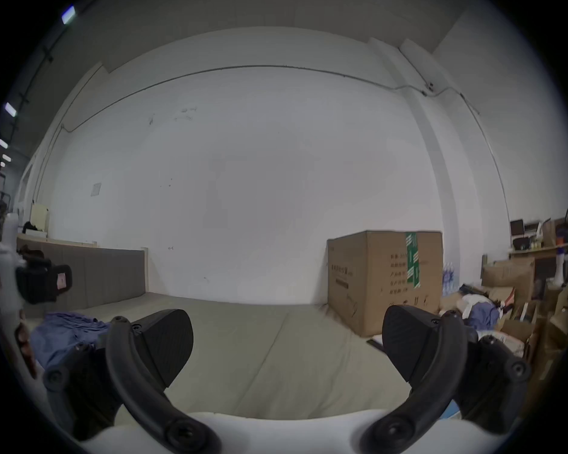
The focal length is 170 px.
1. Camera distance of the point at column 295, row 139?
1.41 metres.
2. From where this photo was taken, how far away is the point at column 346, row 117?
1.50 metres.
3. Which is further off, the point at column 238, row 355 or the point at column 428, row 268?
The point at column 428, row 268.
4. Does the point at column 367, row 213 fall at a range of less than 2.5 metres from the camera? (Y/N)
Y.
